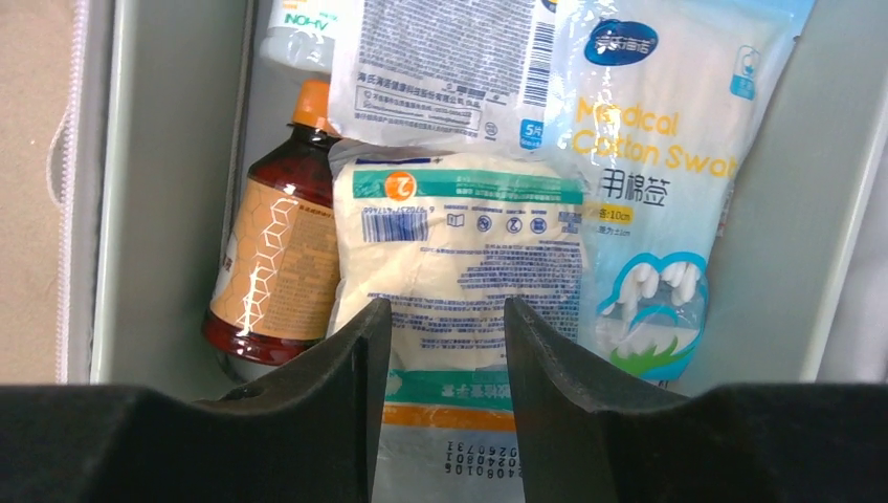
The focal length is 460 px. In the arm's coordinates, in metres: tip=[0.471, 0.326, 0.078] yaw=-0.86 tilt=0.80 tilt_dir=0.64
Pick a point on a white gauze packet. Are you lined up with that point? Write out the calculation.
White gauze packet: pixel (461, 252)
Where the gripper would land, going straight down: (446, 303)
Offset right in the picture ≈ 0.005 m
Offset up in the picture ≈ 0.018 m
Picture right, in the arm's axes = (cos(yaw), sin(yaw)) = (cos(-0.86), sin(-0.86)) = (0.652, -0.758)
Picture up, in the arm's axes = (-sin(yaw), cos(yaw)) = (0.758, 0.652)
Move = offset right · picture right + offset up · picture up = 0.005 · (0.652, -0.758) + 0.018 · (0.758, 0.652) = (0.017, 0.008) m
New position = tip + move = (0.471, 0.326) + (0.017, 0.008) = (0.488, 0.334) m
Length of the move = √(0.017² + 0.008²) = 0.019 m
Lined up (within 0.02 m)? 0.019 < 0.02, so yes
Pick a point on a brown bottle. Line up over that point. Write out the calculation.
Brown bottle: pixel (278, 252)
Where the gripper would land, going straight down: (446, 303)
Offset right in the picture ≈ -0.056 m
Offset up in the picture ≈ 0.018 m
Picture right, in the arm's axes = (cos(yaw), sin(yaw)) = (cos(-0.86), sin(-0.86)) = (0.652, -0.758)
Picture up, in the arm's axes = (-sin(yaw), cos(yaw)) = (0.758, 0.652)
Move = offset right · picture right + offset up · picture up = -0.056 · (0.652, -0.758) + 0.018 · (0.758, 0.652) = (-0.023, 0.054) m
New position = tip + move = (0.471, 0.326) + (-0.023, 0.054) = (0.448, 0.380) m
Length of the move = √((-0.023)² + 0.054²) = 0.059 m
Lined up to begin with (within 0.02 m)? 0.059 ≥ 0.02, so no
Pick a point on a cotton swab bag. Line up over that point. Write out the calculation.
Cotton swab bag: pixel (655, 189)
Where the gripper would land, going straight down: (446, 303)
Offset right in the picture ≈ 0.077 m
Offset up in the picture ≈ 0.039 m
Picture right, in the arm's axes = (cos(yaw), sin(yaw)) = (cos(-0.86), sin(-0.86)) = (0.652, -0.758)
Picture up, in the arm's axes = (-sin(yaw), cos(yaw)) = (0.758, 0.652)
Move = offset right · picture right + offset up · picture up = 0.077 · (0.652, -0.758) + 0.039 · (0.758, 0.652) = (0.080, -0.033) m
New position = tip + move = (0.471, 0.326) + (0.080, -0.033) = (0.551, 0.293) m
Length of the move = √(0.080² + (-0.033)²) = 0.087 m
Lined up to begin with (within 0.02 m)? 0.087 ≥ 0.02, so no
